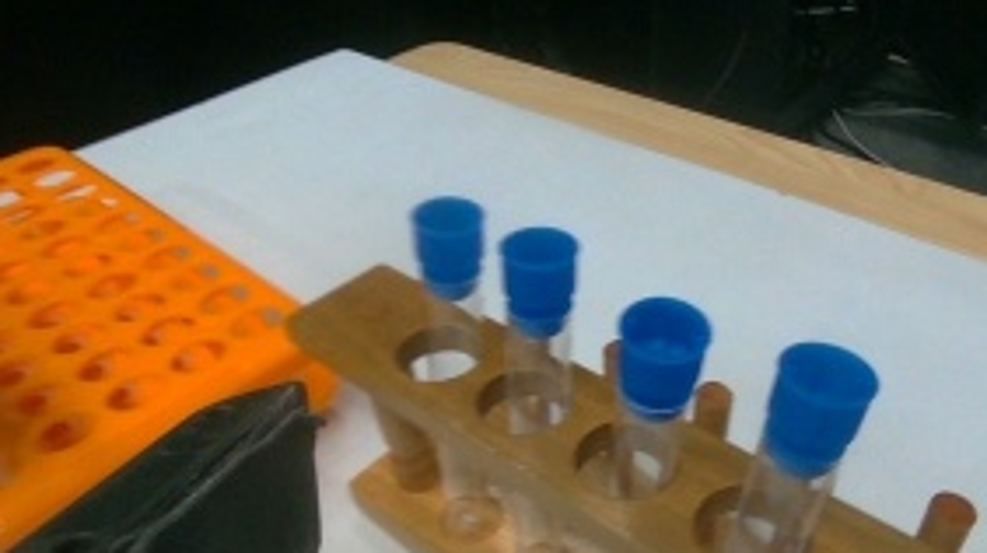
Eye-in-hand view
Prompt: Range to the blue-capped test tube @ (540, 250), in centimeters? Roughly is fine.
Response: 16 cm.

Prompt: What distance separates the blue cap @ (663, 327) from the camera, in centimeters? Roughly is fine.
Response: Close to 14 cm.

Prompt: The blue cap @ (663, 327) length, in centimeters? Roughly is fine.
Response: It comes to about 2 cm.

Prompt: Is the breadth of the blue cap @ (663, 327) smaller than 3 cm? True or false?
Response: true

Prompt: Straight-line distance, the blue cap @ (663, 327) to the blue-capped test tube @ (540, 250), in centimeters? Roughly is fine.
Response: Roughly 3 cm in a straight line.

